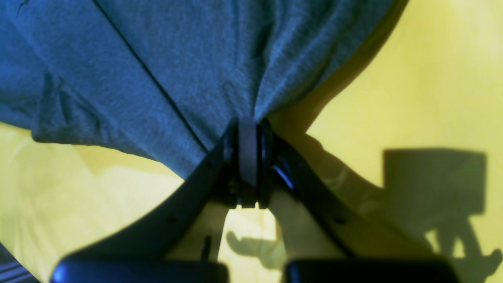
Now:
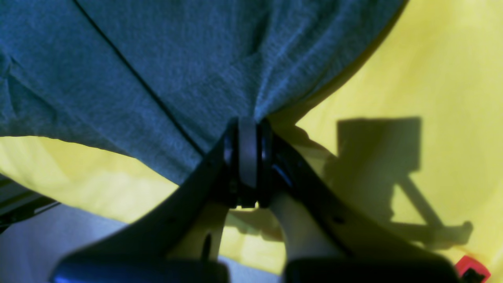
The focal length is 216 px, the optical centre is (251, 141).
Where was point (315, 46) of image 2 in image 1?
moved
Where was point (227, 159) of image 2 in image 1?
on the gripper
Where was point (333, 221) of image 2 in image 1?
on the gripper
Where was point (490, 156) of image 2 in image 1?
out of view
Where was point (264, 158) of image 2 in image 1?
on the gripper
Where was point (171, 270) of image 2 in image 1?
on the gripper
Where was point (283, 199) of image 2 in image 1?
on the gripper
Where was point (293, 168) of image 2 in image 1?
on the gripper
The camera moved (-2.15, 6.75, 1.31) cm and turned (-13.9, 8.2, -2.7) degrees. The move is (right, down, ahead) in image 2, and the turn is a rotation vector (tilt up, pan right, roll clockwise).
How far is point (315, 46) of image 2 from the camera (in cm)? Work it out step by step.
Match in image 1: it moved, so can't triangulate
Estimated depth ~ 10.8 cm
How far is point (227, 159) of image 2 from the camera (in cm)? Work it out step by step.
Match in image 1: it moves with the camera, so can't triangulate
Estimated depth ~ 8.7 cm
